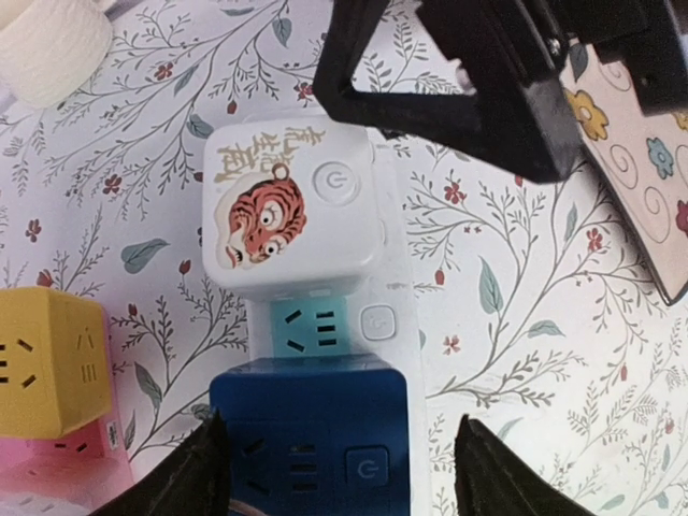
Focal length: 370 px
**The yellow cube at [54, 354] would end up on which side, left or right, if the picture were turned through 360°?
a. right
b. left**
b

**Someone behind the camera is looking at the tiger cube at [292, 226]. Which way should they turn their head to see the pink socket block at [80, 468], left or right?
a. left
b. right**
a

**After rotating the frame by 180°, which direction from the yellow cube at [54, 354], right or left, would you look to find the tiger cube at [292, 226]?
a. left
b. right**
a

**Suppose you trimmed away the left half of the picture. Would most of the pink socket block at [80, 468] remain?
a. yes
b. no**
b

